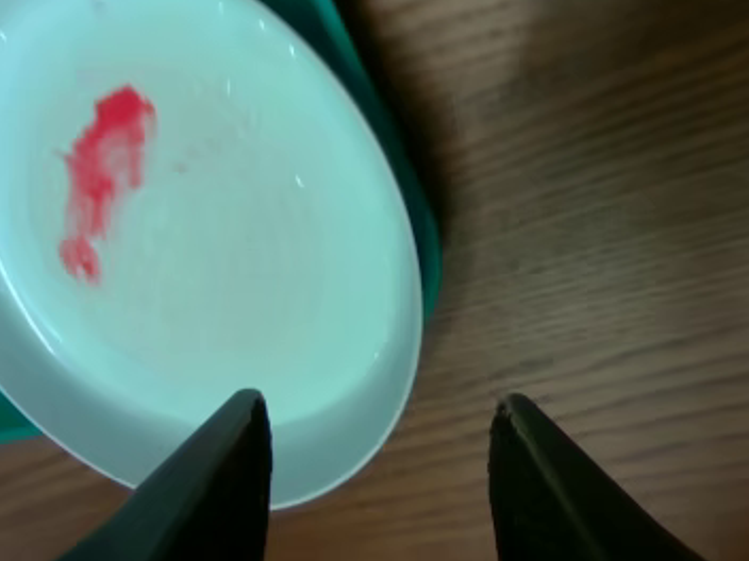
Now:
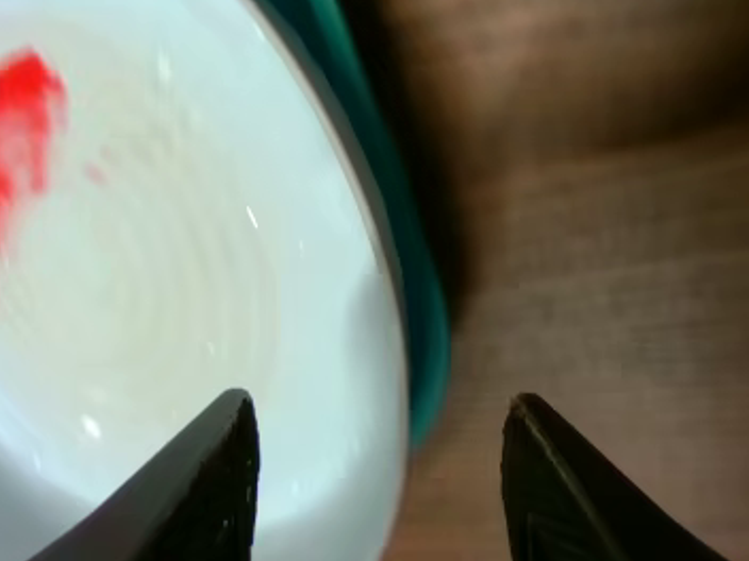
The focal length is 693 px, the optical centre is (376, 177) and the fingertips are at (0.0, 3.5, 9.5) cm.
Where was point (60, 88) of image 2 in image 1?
[152, 110]
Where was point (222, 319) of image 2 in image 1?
[281, 260]
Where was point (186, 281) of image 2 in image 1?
[253, 236]
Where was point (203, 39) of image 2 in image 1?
[256, 64]
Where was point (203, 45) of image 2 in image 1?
[256, 69]
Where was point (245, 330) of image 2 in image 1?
[298, 265]
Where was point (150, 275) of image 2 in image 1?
[225, 235]
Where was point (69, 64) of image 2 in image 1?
[157, 93]
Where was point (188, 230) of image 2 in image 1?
[253, 198]
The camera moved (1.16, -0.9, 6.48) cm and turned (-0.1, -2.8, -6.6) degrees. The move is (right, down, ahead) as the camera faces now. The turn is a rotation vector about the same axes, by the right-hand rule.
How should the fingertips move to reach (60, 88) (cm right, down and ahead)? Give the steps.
Match in image 1: (152, 110)
Lens distortion: small
Corrected for the turn = (152, 110) rotated by (0.1, 2.8, 6.6) degrees = (198, 87)
Shift in x = 198 - 60 = 138 px
Pixels from centre = 198 - 376 = -178 px
Depth = (focal length × move right - pixels from centre × move ahead) / shift = (693 × 1.16 - (-178) × 6.48) / 138 = (803.88 - (-1153.44)) / 138 = 1957.32 / 138 = 14.2 cm
Right of the camera = (x - centre x) × depth / focal length = (60 - 376) × 14.2 / 693 = -6.5 cm
Down from the camera = (y - centre y) × depth / focal length = (88 - 177) × 14.2 / 693 = -1.8 cm
Offset = (right, down, depth) - fingertips = (-6.5, -1.8, 14.2) - (0.0, 3.5, 9.5) = (-6.5, -5.3, 4.7) cm
Between the fingers? no
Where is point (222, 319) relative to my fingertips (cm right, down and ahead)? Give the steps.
Match in image 1: (281, 260)
Lens distortion: small
Corrected for the turn = (281, 260) rotated by (0.1, 2.8, 6.6) degrees = (306, 249)
Shift in x = 306 - 222 = 84 px
Pixels from centre = 306 - 376 = -70 px
Depth = (focal length × move right - pixels from centre × move ahead) / shift = (693 × 1.16 - (-70) × 6.48) / 84 = (803.88 - (-453.6)) / 84 = 1257.48 / 84 = 15.0 cm
Right of the camera = (x - centre x) × depth / focal length = (222 - 376) × 15.0 / 693 = -3.3 cm
Down from the camera = (y - centre y) × depth / focal length = (319 - 177) × 15.0 / 693 = 3.1 cm
Offset = (right, down, depth) - fingertips = (-3.3, 3.1, 15.0) - (0.0, 3.5, 9.5) = (-3.3, -0.4, 5.5) cm
Between the fingers? no
